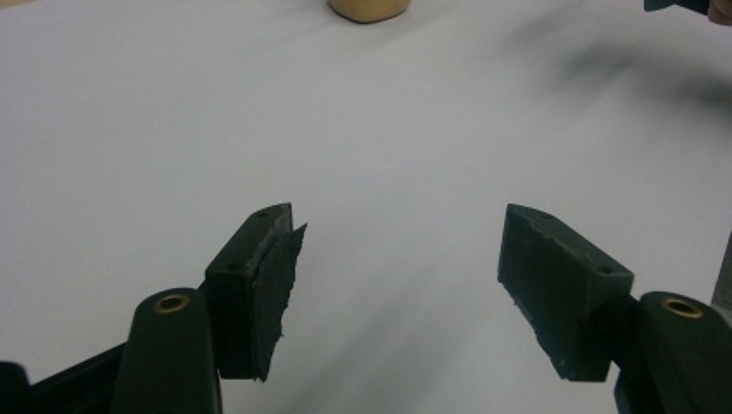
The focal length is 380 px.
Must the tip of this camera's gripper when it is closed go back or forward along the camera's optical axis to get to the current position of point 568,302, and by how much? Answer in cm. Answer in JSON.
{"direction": "back", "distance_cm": 4.0}

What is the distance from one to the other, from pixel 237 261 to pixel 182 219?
0.147 meters

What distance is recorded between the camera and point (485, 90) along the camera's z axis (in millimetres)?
298

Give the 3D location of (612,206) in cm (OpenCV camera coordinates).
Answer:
(15.9, -0.1, 24.1)

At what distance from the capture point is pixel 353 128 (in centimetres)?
25.6

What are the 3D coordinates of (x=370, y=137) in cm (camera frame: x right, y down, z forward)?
(0.3, -4.7, 25.2)

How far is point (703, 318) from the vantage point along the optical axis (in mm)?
61

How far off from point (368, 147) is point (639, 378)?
7.93 inches

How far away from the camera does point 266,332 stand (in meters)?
0.078

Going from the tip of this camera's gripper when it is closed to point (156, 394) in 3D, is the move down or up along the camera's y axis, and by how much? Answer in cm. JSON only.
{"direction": "down", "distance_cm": 1.8}

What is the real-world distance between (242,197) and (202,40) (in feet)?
0.533

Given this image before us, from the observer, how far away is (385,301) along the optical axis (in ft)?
0.610

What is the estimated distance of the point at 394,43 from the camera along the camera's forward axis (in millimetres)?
322

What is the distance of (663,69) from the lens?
0.347 meters

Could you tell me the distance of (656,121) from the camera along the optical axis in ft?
0.982

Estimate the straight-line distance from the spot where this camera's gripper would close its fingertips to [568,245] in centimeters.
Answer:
4.9

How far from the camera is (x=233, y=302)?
71mm

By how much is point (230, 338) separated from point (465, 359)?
13.3 centimetres

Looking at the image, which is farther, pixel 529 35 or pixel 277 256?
pixel 529 35

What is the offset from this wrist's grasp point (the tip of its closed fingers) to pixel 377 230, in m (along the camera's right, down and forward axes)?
(-0.003, 0.005, 0.096)

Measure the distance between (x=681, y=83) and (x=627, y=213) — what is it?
0.632 ft

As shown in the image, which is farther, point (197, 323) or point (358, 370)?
point (358, 370)

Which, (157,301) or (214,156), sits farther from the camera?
(214,156)

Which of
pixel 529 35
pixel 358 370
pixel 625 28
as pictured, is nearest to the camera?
pixel 358 370

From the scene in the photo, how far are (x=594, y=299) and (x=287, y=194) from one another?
17.5 centimetres

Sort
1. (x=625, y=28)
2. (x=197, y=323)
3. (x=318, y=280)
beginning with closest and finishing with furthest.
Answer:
1. (x=197, y=323)
2. (x=318, y=280)
3. (x=625, y=28)

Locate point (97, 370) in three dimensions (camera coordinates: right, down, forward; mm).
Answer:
(-45, 27, 62)
